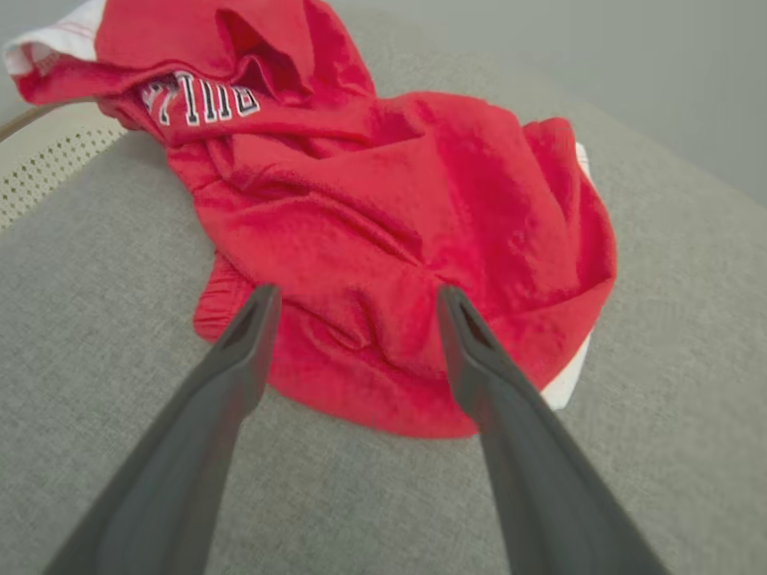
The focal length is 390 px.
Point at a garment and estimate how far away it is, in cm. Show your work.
Location: (354, 200)
Endpoints: (7, 52), (587, 338)
Apparent size = √((587 − 7)² + (338 − 52)²) = 647 px
Physical size ≈ 26.4 cm
Distance from the camera = focal length × physical size / apparent size = 390 × 26.4 / 647 = 15.9 cm
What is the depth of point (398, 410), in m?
0.15
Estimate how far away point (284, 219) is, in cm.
15.7
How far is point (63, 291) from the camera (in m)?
0.17
